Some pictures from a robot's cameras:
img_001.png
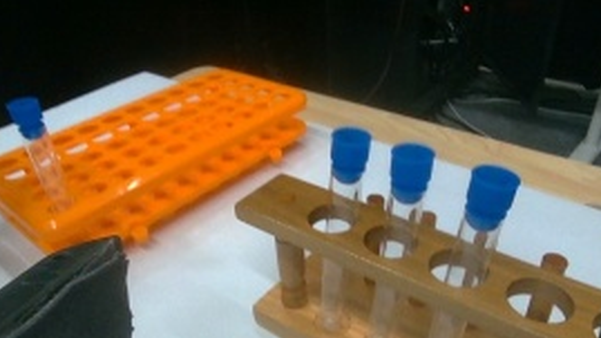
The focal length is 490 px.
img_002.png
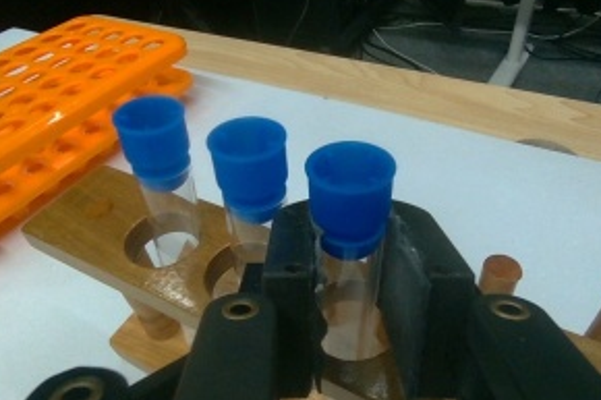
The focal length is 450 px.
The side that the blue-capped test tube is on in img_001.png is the right.
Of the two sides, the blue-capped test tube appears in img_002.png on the left.
